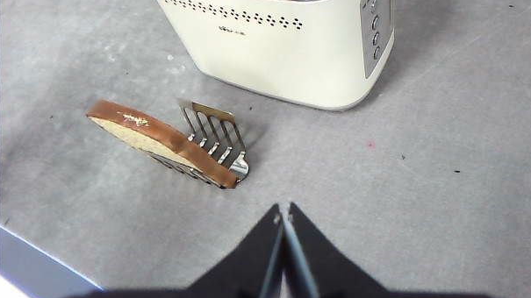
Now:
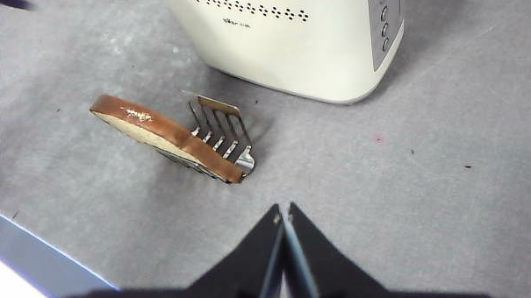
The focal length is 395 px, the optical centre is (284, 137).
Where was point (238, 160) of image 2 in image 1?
[232, 166]
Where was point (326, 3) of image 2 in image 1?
[319, 12]
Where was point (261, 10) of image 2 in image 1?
[257, 18]
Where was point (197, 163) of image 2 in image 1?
[193, 168]
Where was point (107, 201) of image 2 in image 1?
[101, 207]
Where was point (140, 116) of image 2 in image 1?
[137, 120]
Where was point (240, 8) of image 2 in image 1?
[235, 16]
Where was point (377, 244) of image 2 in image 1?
[370, 247]
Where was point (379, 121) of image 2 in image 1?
[371, 127]
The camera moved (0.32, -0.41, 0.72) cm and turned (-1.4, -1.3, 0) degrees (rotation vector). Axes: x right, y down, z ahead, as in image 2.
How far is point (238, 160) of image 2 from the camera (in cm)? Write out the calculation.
In image 1: (232, 166)
Lens distortion: small
Corrected for the turn = (232, 166) rotated by (1.4, 1.3, 0) degrees = (241, 156)
Disparity in y = 156 − 160 = -4 px, too small to triangulate
Estimated depth ≈ 46.1 cm
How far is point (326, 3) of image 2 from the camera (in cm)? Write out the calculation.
In image 1: (319, 12)
Lens distortion: small
Corrected for the turn = (319, 12) rotated by (1.4, 1.3, 0) degrees = (328, 1)
Disparity in x = 328 − 326 = 2 px, too small to triangulate
Estimated depth ≈ 32.5 cm
